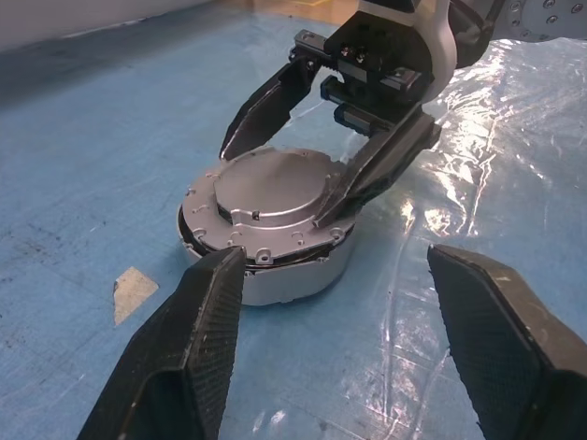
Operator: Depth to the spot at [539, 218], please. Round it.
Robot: Roughly 24cm.
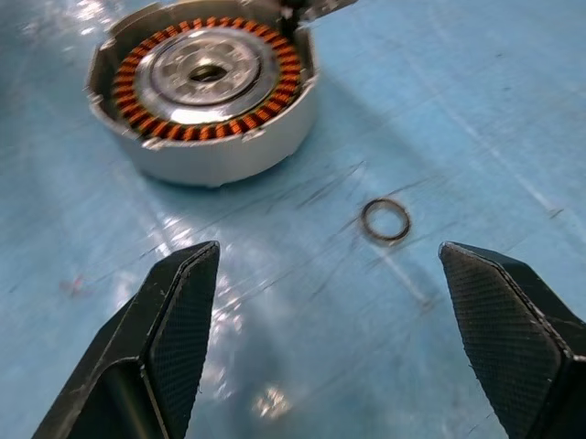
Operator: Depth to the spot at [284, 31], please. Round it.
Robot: Roughly 16cm.
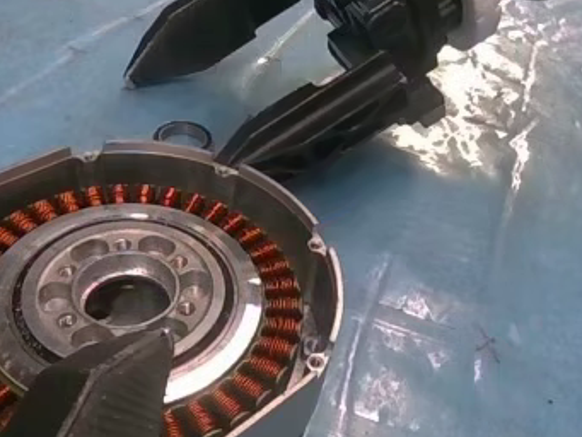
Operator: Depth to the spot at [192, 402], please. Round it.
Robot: Roughly 14cm.
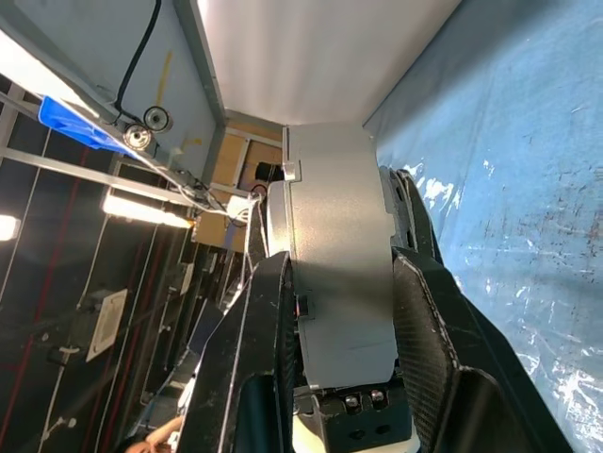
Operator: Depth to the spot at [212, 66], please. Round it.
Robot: Roughly 85cm.
